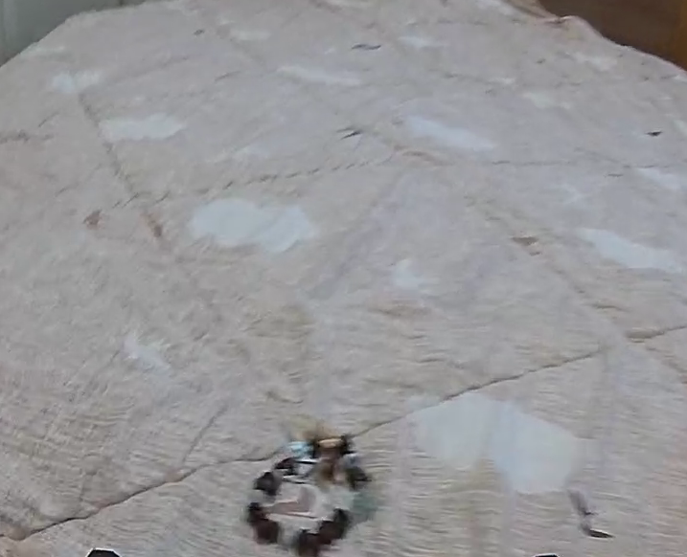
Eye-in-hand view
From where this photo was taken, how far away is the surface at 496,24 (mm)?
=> It's 1231 mm away.
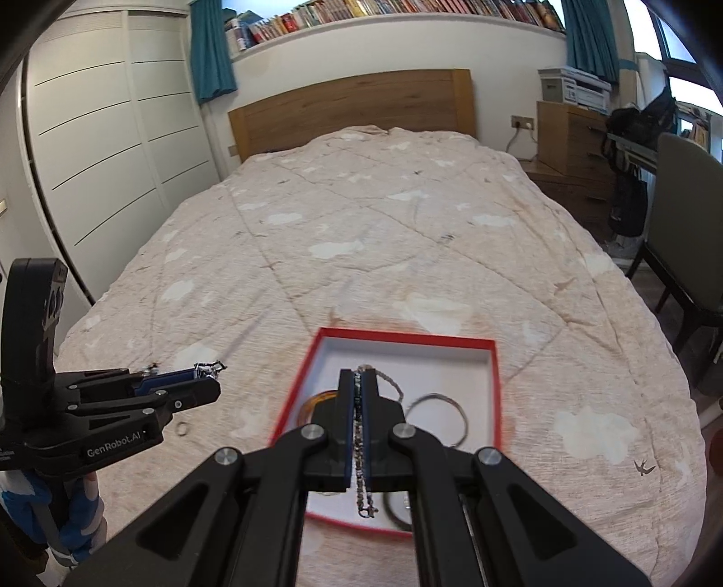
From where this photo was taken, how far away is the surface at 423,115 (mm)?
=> It's 1314 mm away.
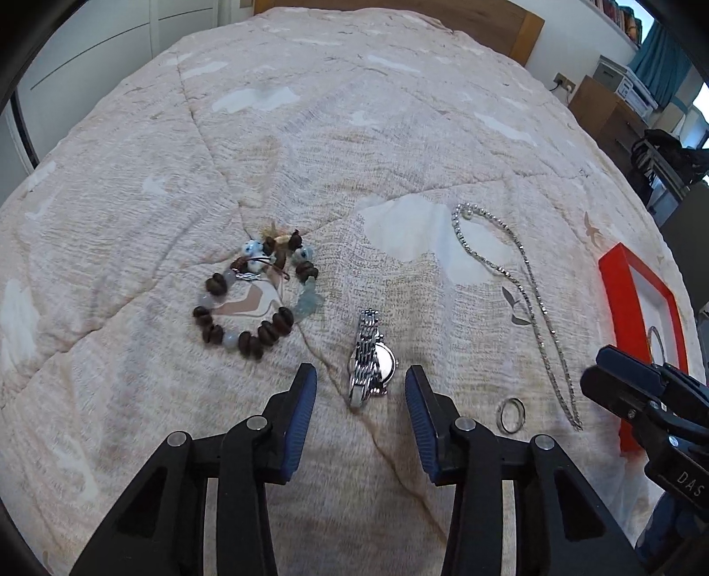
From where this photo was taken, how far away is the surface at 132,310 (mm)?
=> It's 107 mm away.
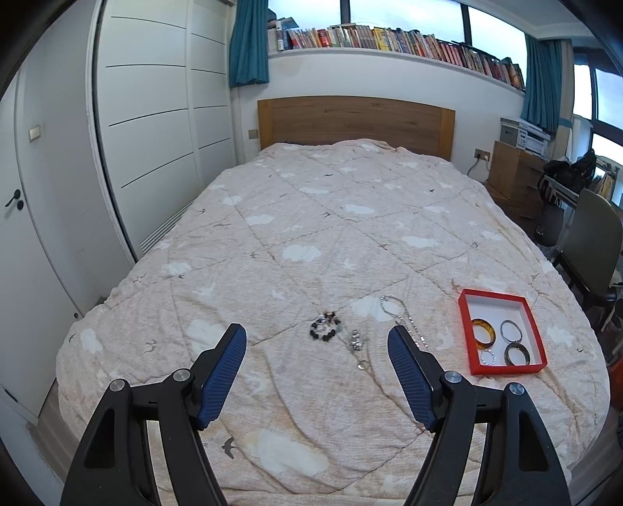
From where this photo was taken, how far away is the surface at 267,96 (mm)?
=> It's 1566 mm away.
